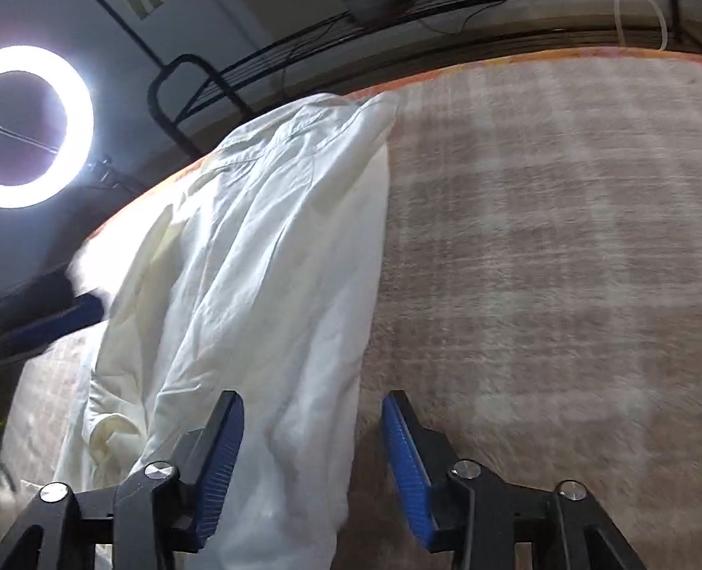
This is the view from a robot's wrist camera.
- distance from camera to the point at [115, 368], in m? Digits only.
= 0.196
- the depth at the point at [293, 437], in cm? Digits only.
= 12.2
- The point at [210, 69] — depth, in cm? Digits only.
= 99.3
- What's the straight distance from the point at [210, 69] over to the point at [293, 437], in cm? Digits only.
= 123.1
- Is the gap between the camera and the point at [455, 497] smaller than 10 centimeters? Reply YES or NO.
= YES
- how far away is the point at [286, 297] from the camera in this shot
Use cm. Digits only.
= 15.4
